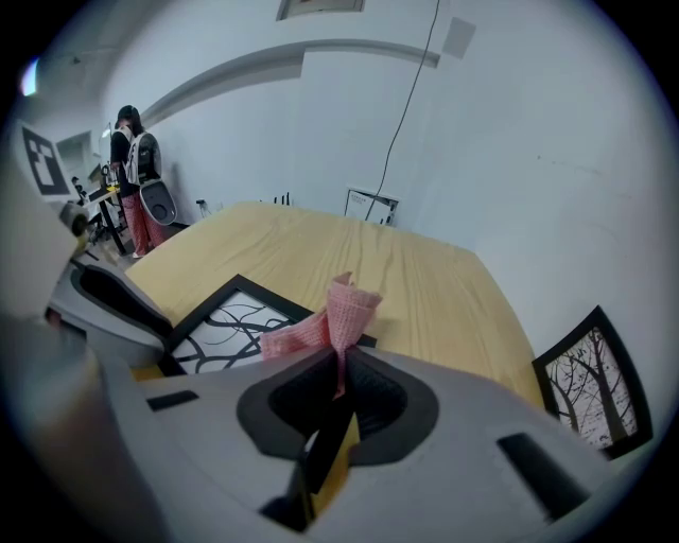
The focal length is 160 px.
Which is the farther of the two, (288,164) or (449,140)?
(288,164)

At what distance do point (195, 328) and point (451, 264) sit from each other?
363 mm

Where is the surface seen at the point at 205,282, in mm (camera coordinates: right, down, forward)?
(-157, 18, 154)

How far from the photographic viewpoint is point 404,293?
186mm

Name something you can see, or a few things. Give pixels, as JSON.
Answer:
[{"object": "person", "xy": [132, 175]}]

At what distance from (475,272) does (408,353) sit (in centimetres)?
24.2

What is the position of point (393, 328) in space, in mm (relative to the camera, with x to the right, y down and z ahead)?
(52, 60, 146)

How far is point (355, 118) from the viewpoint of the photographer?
2.074ft

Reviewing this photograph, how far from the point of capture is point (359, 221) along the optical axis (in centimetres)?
34.2

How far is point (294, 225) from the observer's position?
28.8cm

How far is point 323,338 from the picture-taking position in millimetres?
108

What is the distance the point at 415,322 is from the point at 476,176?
0.452 metres

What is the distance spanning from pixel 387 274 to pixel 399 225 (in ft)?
2.537

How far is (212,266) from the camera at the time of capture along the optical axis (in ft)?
0.577

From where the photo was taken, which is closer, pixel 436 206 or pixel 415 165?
pixel 436 206

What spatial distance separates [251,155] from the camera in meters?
0.893

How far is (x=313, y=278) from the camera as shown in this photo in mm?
186

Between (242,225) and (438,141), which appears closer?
(242,225)
